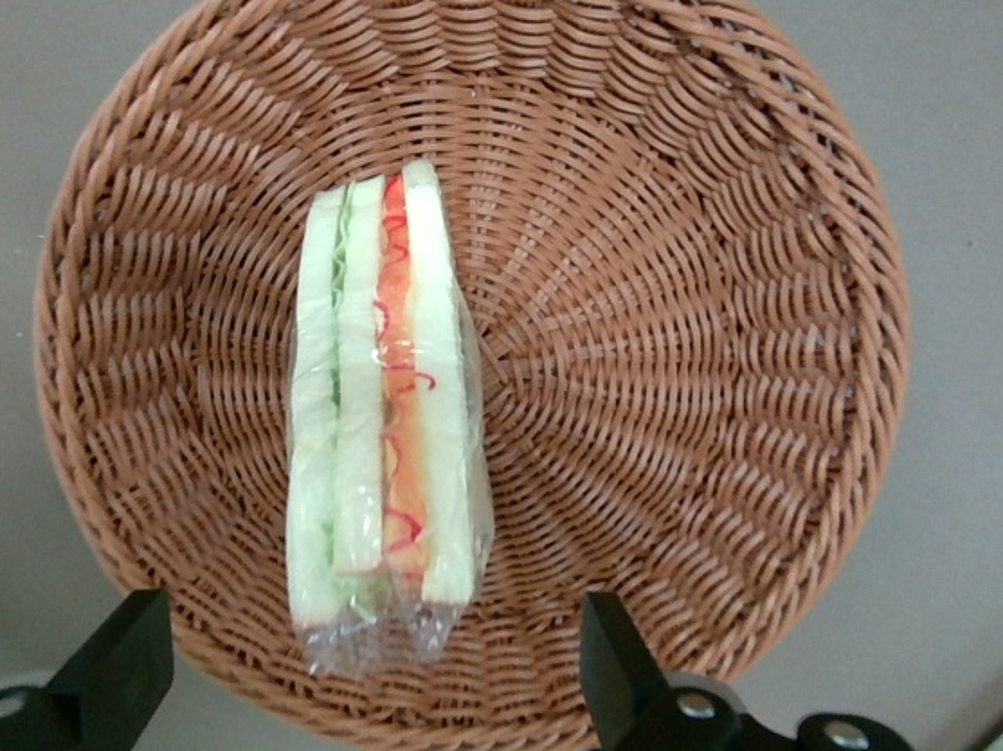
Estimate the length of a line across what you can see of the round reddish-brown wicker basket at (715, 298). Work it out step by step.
Actual span ~ 28.8 cm
Opposite edges: (36, 348), (906, 348)
Span in the image = 906 - 36 = 870 px
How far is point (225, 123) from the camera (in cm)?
24.3
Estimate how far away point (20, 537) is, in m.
0.318
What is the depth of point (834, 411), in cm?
23.3
